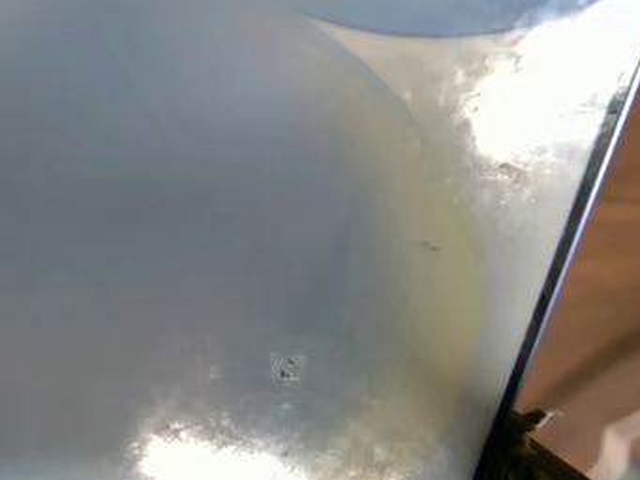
the point at (137, 227) camera range:
64 millimeters
the point at (586, 349) depth value:
306 millimeters
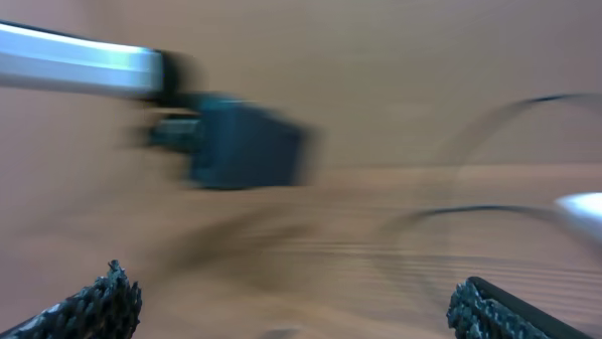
the point at (57, 228) camera range:
756 millimeters
the point at (233, 277) depth value:
440 millimeters
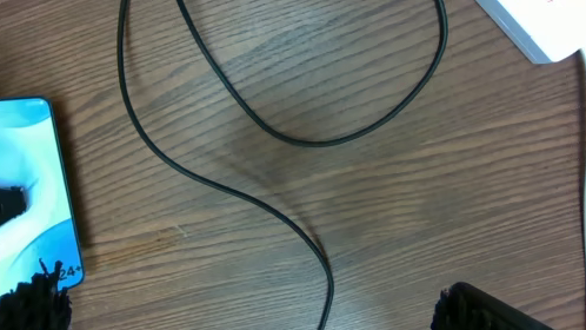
the point at (134, 17) camera range:
300 millimeters
the point at (457, 164) depth value:
328 millimeters
